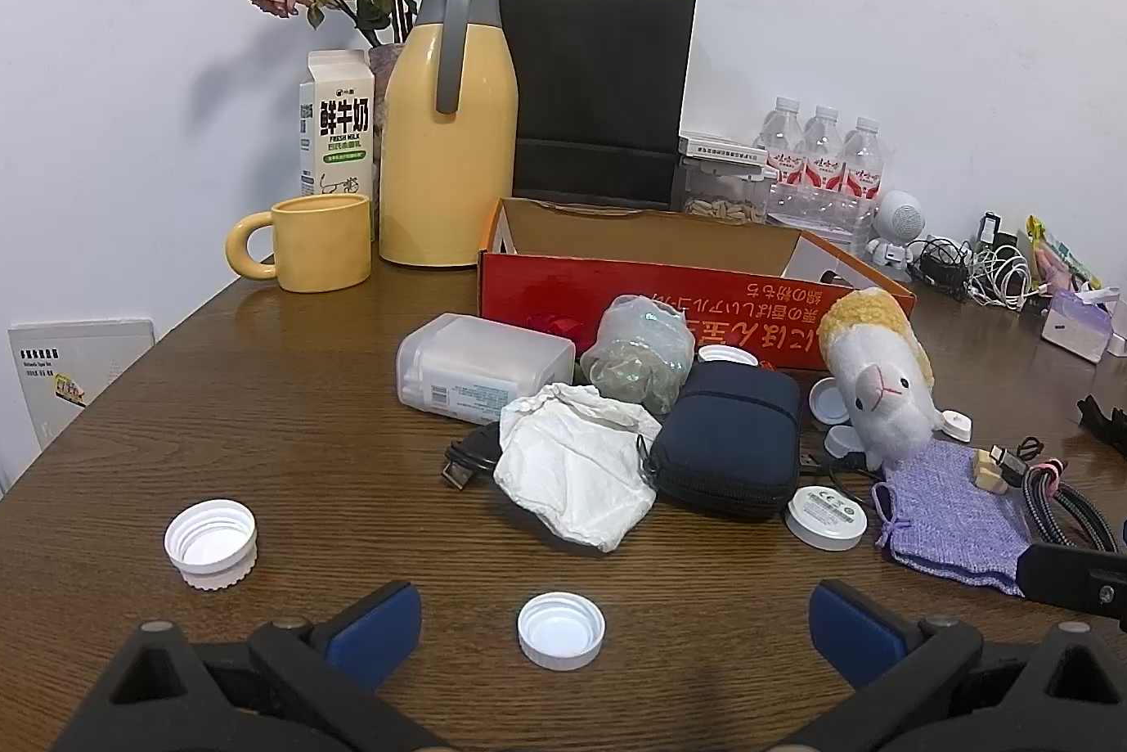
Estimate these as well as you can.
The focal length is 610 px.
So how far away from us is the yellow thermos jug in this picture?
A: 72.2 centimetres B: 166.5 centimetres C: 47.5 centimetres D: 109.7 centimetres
C: 47.5 centimetres

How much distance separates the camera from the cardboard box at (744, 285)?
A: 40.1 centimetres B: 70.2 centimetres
A: 40.1 centimetres

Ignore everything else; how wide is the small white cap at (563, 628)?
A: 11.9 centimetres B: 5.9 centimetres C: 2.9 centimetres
C: 2.9 centimetres

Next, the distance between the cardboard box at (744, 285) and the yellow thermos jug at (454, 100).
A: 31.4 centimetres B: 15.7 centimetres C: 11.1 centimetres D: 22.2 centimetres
A: 31.4 centimetres

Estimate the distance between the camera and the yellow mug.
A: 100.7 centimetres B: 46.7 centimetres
B: 46.7 centimetres

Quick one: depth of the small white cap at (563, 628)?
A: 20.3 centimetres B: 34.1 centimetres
A: 20.3 centimetres

